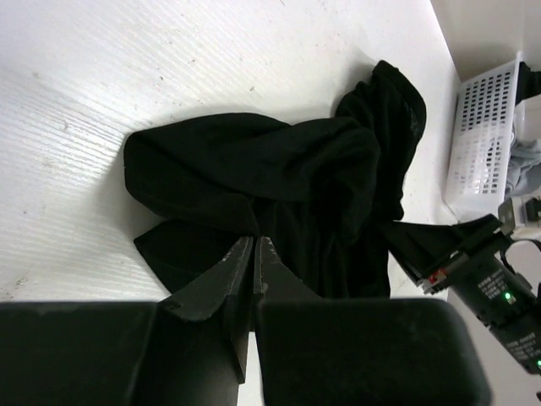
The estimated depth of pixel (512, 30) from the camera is 60.0 centimetres.
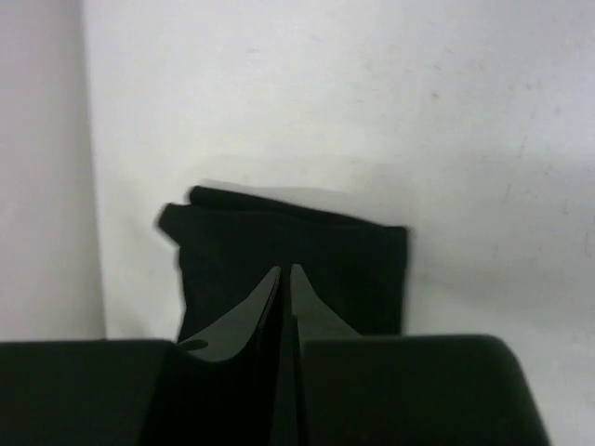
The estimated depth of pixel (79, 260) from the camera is 61.3 centimetres.
